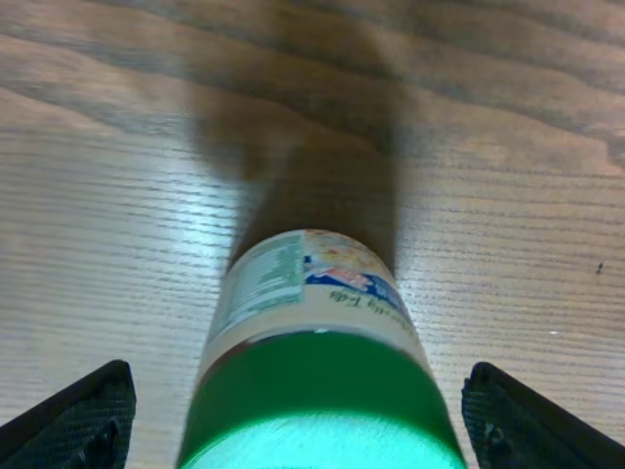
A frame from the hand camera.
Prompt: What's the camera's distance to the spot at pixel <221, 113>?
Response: Along the camera's viewing axis, the spot at pixel <221, 113> is 5.4 inches out.

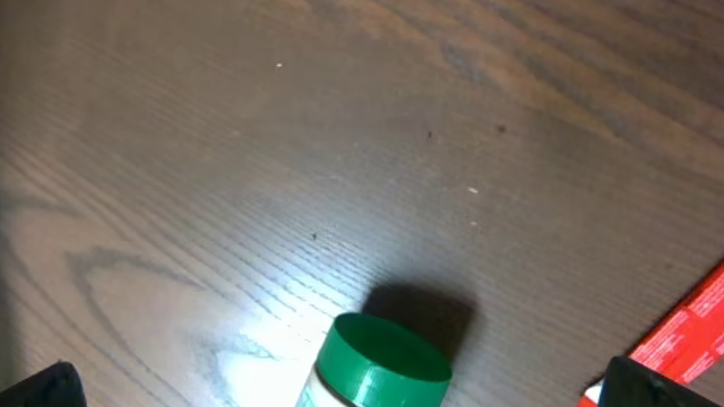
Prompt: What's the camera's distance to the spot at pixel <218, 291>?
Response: Along the camera's viewing axis, the spot at pixel <218, 291> is 12.6 inches out.

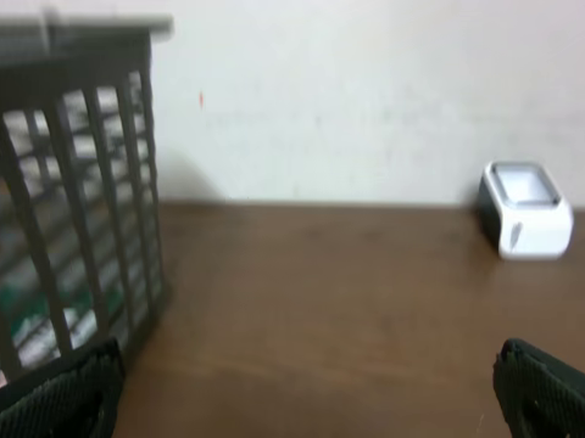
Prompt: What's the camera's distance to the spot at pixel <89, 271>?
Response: Along the camera's viewing axis, the spot at pixel <89, 271> is 10.4 inches out.

